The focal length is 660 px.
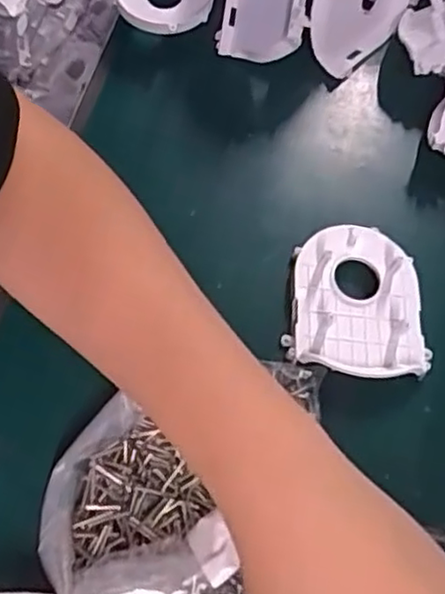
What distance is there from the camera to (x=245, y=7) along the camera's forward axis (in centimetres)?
40.2

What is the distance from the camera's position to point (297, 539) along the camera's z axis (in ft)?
0.749

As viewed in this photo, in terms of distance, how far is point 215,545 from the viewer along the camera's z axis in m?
0.298

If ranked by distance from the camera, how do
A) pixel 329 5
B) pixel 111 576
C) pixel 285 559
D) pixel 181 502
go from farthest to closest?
pixel 329 5 > pixel 181 502 > pixel 111 576 > pixel 285 559

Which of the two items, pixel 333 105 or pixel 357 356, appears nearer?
pixel 357 356

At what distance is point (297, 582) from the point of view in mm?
228

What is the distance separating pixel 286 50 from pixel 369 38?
7.2cm

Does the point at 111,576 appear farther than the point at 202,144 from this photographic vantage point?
No

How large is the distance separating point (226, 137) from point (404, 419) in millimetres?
185

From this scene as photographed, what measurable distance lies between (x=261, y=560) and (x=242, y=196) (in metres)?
0.216

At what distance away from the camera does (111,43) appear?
40.9 centimetres

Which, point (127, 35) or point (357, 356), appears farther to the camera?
point (127, 35)

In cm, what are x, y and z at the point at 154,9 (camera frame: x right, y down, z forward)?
(-4.3, -18.4, 39.8)

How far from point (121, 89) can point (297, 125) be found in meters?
0.116

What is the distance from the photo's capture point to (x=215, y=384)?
26.4 centimetres

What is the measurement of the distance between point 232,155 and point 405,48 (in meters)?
0.126

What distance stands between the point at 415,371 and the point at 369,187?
4.40 inches

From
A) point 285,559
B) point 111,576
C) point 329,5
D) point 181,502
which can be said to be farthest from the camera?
point 329,5

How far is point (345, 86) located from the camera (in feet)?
1.370

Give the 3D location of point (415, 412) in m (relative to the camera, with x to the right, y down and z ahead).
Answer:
(0.093, 0.053, 0.354)

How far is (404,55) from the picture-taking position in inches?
15.85

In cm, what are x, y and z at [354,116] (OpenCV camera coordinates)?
(8.2, -11.4, 41.1)

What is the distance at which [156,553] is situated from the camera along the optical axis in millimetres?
302
